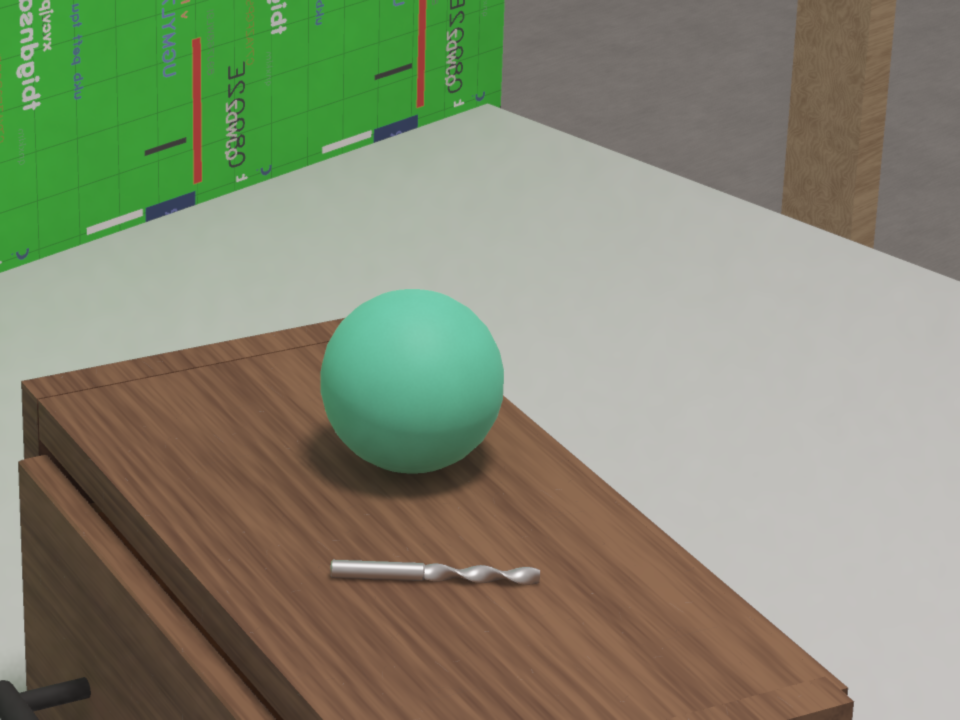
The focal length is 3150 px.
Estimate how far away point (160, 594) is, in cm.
110.3
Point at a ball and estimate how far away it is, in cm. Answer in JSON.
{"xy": [412, 381], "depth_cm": 110.9}
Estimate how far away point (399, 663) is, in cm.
103.0
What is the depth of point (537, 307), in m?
1.678
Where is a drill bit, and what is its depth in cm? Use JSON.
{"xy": [428, 572], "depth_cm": 107.7}
